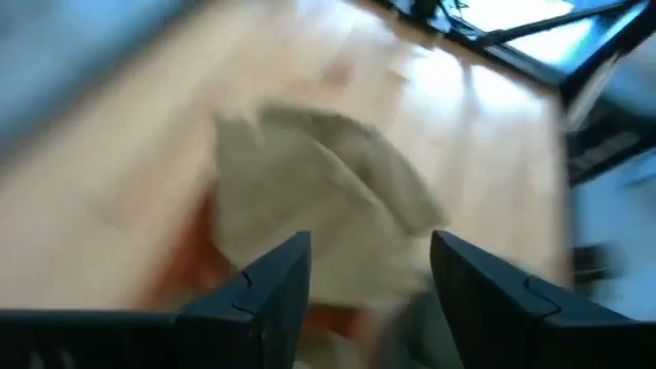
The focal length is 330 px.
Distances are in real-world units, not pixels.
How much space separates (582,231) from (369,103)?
414 millimetres

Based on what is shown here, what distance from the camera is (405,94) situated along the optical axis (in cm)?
60.4

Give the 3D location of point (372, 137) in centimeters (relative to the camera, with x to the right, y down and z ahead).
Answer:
(3.5, -4.3, 28.3)

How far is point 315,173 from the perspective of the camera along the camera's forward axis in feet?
0.90

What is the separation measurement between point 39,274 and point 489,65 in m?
0.83

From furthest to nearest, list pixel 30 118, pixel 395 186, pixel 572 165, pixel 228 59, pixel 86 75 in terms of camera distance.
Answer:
pixel 572 165
pixel 228 59
pixel 86 75
pixel 30 118
pixel 395 186

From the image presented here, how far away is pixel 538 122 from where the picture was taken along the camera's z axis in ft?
2.16

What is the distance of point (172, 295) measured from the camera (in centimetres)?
35.6

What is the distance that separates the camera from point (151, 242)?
37.7cm

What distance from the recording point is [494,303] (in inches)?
2.75

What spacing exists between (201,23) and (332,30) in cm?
24.1

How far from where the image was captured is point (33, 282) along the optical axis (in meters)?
0.33

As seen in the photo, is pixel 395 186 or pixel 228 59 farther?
pixel 228 59

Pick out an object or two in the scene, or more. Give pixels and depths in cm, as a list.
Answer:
- tan hats [319,195]: 27.7 cm

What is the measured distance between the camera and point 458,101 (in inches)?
24.79

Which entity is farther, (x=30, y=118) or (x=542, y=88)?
(x=542, y=88)

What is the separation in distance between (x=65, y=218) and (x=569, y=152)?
2.667 ft

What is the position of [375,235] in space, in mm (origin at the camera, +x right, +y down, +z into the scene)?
(36, 38, 268)
